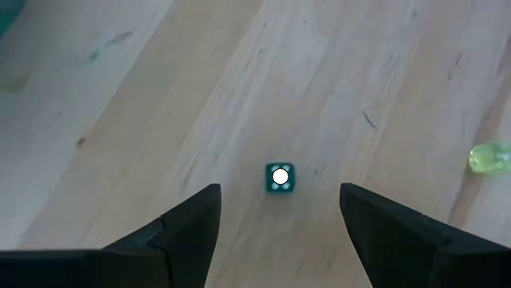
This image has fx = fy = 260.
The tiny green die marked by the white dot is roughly 1.4 centimeters across.
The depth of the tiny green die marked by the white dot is 12.3 centimeters.
